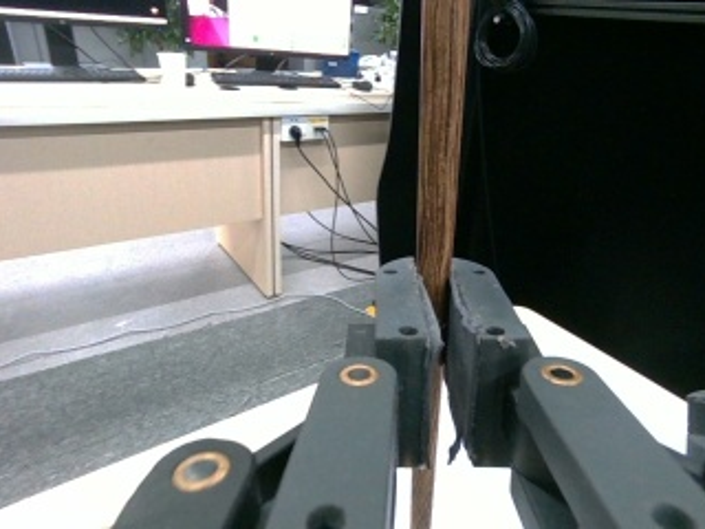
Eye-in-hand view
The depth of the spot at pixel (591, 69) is 1.12 meters.
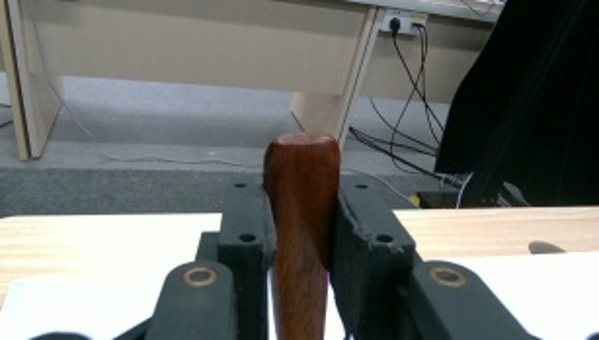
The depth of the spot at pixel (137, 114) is 1.95 meters.
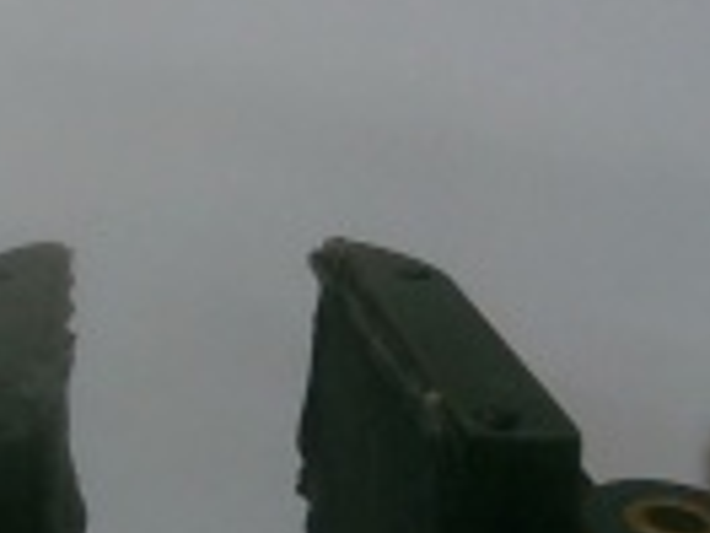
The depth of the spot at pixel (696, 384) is 0.19 meters.
